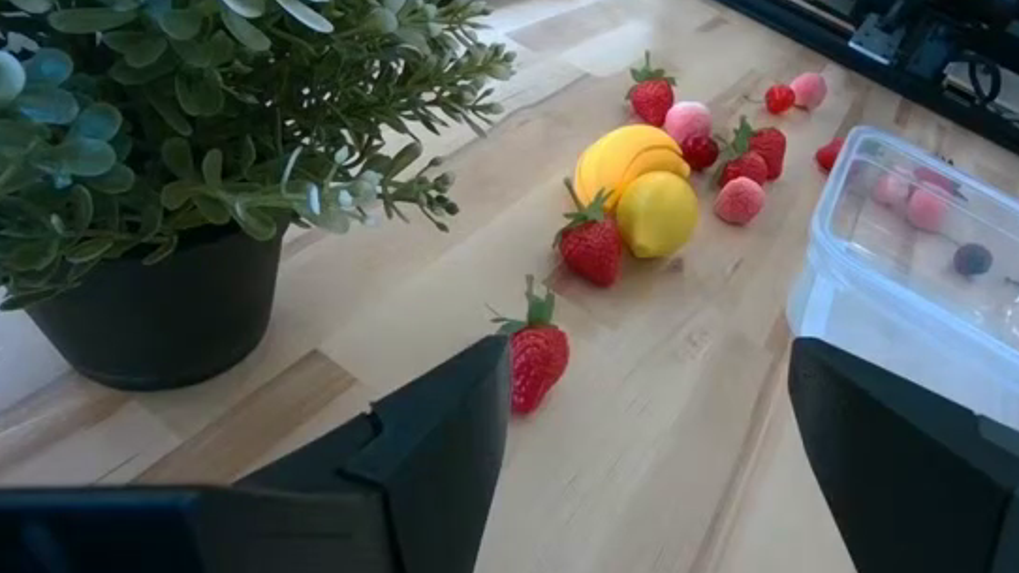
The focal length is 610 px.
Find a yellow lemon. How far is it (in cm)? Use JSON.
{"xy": [653, 230], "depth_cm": 30.7}
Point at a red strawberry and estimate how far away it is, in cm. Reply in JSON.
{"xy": [777, 98], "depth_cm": 52.9}
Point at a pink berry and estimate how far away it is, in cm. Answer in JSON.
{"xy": [739, 196], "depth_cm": 34.7}
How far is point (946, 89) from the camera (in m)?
0.701
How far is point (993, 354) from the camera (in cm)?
27.2
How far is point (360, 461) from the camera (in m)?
0.062
